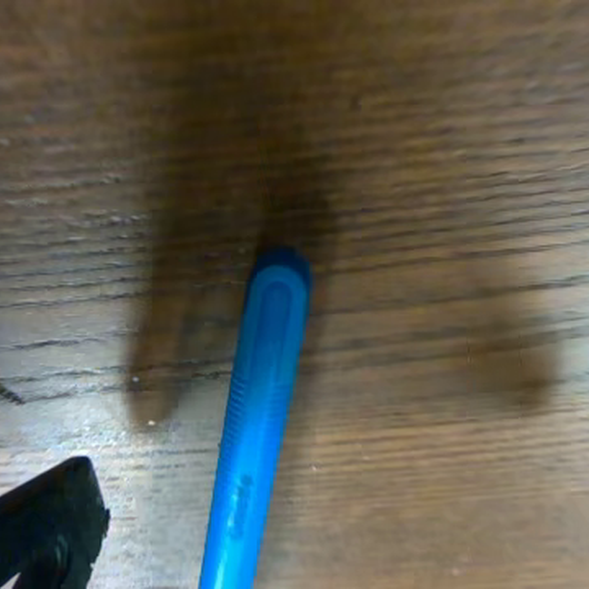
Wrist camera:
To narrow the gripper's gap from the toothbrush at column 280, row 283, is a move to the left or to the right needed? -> Left
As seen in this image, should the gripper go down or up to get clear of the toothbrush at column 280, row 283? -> Down
